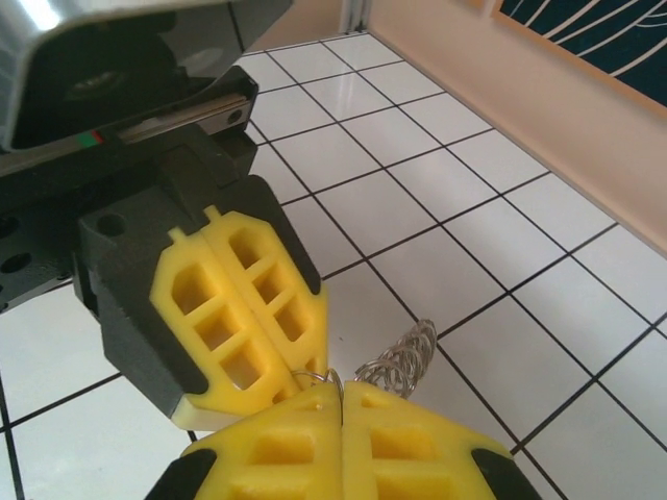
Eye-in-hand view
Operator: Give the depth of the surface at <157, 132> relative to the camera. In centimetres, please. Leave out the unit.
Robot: 11.0
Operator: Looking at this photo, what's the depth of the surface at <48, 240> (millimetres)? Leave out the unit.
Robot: 99
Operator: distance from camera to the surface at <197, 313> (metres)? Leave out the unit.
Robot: 0.097
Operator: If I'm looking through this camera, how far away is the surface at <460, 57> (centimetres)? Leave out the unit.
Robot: 62.1
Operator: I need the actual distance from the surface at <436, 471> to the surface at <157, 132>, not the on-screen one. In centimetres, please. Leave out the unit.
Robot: 10.3
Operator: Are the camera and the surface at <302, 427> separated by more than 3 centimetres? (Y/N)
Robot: Y.
